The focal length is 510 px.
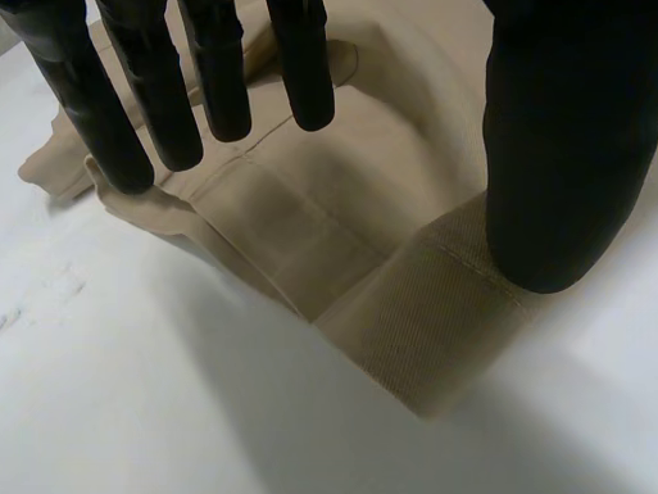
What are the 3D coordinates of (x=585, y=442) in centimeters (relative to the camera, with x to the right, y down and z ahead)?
(6.4, 4.9, 12.9)

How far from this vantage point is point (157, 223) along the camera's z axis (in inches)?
9.46

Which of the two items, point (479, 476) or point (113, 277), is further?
point (113, 277)

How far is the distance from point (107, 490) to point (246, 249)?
9.9 cm

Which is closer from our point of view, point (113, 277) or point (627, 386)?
point (627, 386)

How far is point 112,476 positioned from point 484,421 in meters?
0.123

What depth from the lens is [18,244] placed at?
291 millimetres

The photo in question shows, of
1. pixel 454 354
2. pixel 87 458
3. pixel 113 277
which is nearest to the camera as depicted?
pixel 454 354

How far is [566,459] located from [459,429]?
0.085 feet

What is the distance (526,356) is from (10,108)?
0.518m

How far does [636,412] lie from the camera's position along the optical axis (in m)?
0.130

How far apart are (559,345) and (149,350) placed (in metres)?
0.147

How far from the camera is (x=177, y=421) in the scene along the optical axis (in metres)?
0.170

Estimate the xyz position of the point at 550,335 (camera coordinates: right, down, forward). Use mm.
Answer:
(63, 25, 147)

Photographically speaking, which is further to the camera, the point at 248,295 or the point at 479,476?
the point at 248,295

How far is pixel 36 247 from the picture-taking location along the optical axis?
0.921ft

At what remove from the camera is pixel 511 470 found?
0.129 m

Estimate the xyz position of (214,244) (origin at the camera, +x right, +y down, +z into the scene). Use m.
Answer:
(-0.049, -0.001, 0.215)

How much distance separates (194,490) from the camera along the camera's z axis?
152 mm

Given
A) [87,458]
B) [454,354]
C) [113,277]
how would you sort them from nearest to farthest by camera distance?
[454,354] → [87,458] → [113,277]

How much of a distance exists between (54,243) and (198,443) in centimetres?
17.4

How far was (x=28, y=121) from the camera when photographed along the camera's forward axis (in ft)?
1.400

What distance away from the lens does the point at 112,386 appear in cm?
19.1
